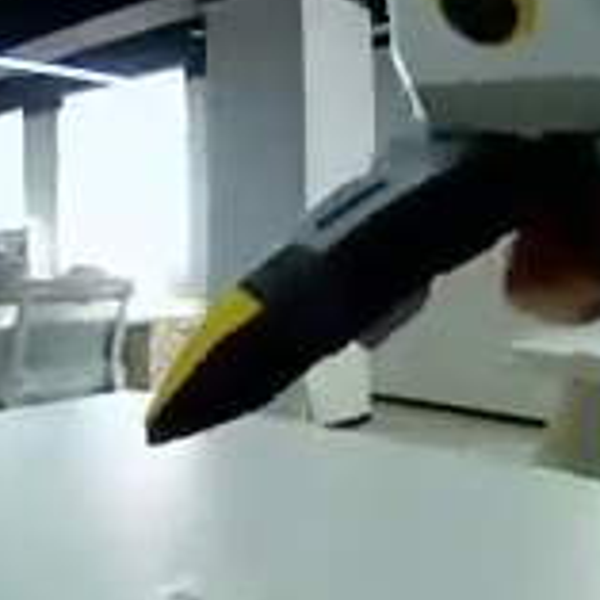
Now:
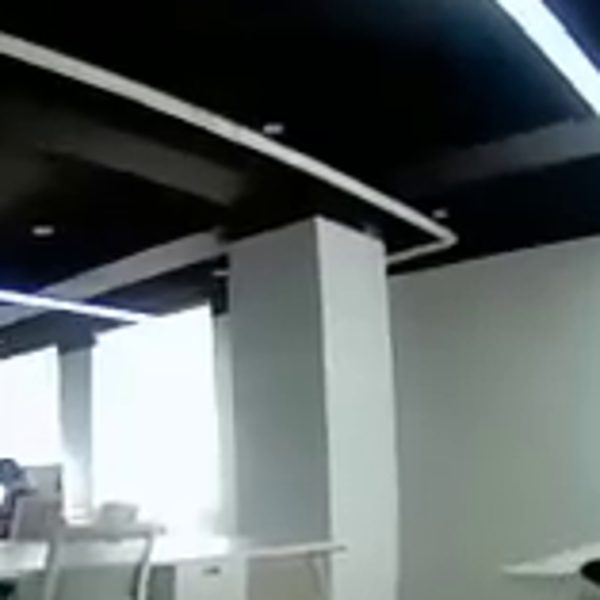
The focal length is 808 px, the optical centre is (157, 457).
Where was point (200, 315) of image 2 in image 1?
[175, 76]
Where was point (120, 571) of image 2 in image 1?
[92, 330]
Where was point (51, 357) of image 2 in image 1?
[16, 121]
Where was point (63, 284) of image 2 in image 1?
[30, 44]
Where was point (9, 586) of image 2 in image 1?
out of view
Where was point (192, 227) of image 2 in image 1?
out of view
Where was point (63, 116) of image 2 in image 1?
out of view
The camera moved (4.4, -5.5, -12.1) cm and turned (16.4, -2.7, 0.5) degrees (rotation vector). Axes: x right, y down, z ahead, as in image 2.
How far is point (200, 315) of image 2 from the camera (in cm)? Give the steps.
Match in image 1: (175, 76)
Lens distortion: too large to triangulate
Depth by eye ≈ 688.3 cm
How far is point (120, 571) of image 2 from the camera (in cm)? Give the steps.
Match in image 1: (92, 330)
Lens distortion: small
Without the rotation = (92, 330) rotated by (-16.4, 2.7, -0.5) degrees = (131, 563)
Parallax in x = 131 - 120 = 11 px
Pixels from centre = 131 - 157 = -26 px
Depth = (focal length * move right - pixels from centre * move ahead) / parallax = (808 * 4.4 - (-26) * (-12.1)) / 11 = (3555.2 - 314.6) / 11 = 3240.6 / 11 = 294.6 cm
